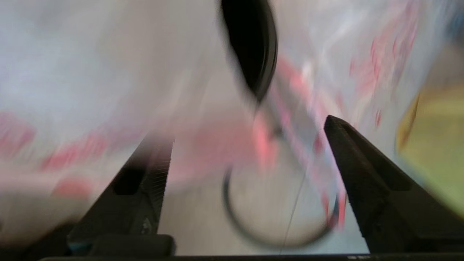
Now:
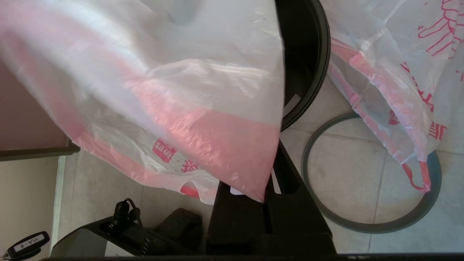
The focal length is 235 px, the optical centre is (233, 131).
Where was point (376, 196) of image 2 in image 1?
[289, 216]
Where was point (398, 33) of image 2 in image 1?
[334, 63]
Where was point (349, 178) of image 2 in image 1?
[268, 196]
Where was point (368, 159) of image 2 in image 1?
[288, 180]
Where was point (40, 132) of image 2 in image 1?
out of view
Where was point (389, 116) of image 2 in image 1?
[314, 145]
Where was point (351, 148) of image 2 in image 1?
[274, 167]
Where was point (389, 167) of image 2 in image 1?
[305, 189]
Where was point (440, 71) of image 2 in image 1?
[363, 109]
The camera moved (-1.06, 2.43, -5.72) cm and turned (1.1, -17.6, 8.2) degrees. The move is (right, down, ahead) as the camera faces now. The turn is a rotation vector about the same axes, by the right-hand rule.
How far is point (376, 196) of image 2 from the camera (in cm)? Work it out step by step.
Match in image 1: (289, 216)
Lens distortion: small
Without the rotation = (289, 216) rotated by (-1.1, 17.6, -8.2) degrees = (389, 218)
Parallax in y = 218 - 196 = 22 px
Pixels from centre = 218 - 131 = 87 px
Depth = (focal length × move down - pixels from centre × move ahead) / parallax = (235 × 2.43 - 87 × (-5.72)) / 22 = (571.05 - (-497.64)) / 22 = 1068.69 / 22 = 48.6 cm
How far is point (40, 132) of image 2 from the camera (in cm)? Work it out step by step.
Match in image 1: out of view, so can't triangulate
Estimated depth ≈ 73.2 cm
